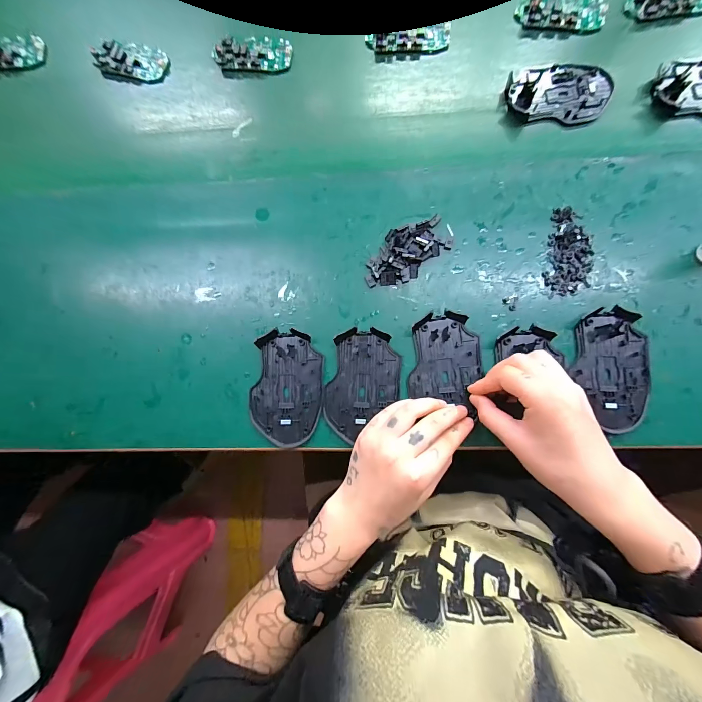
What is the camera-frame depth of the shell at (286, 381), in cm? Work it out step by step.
Edges: (292, 329), (280, 447)
True span across the view ≈ 12.2 cm
Apparent span = √((292 − 280)² + (447 − 329)²) = 119 px
Focal length ≈ 320 px
Distance = focal length × true span / apparent span = 320 × 12.2 / 119 = 32.8 cm
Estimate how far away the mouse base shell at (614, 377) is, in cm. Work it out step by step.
Edges: (603, 308), (611, 435)
True span across the view ≈ 12.3 cm
Apparent span = √((611 − 603)² + (435 − 308)²) = 127 px
Distance = focal length × true span / apparent span = 320 × 12.3 / 127 = 31.0 cm
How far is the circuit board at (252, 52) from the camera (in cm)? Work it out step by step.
Edges: (211, 55), (293, 55)
True span across the view ≈ 9.9 cm
Apparent span = 293 − 211 = 82 px
Distance = focal length × true span / apparent span = 320 × 9.9 / 82 = 38.6 cm
